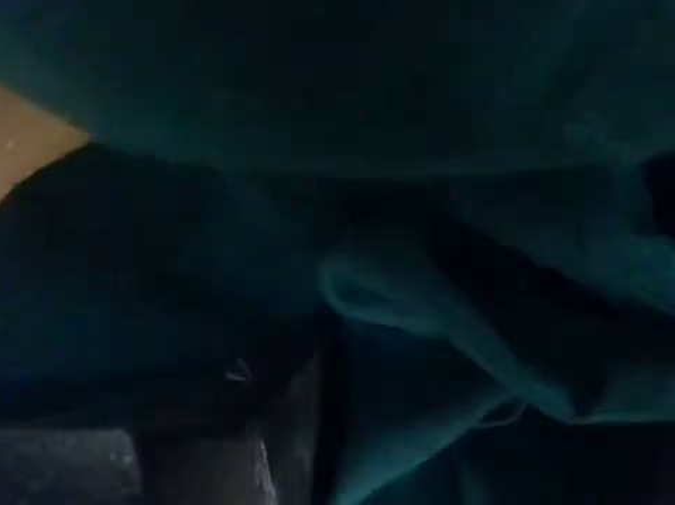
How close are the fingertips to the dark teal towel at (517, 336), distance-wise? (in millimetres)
Measured from the fingertips, the dark teal towel at (517, 336) is 29 millimetres away.
